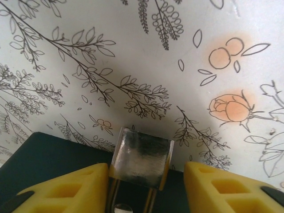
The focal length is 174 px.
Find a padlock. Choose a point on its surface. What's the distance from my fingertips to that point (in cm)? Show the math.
Where the fingertips would meet: pixel (146, 169), depth ≈ 9.4 cm
Padlock: pixel (142, 153), depth ≈ 8.1 cm
Ahead = object depth − fingertip depth = 8.1 − 9.4 = -1.3 cm
Right of the fingertips ≈ -0.2 cm
Down from the fingertips ≈ -1.2 cm
Distance = √(ahead² + right² + down²) = √((-1.3)² + (-0.2)² + (-1.2)²) = 1.8 cm
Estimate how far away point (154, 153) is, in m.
0.081
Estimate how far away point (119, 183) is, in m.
0.089
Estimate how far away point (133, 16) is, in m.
0.064
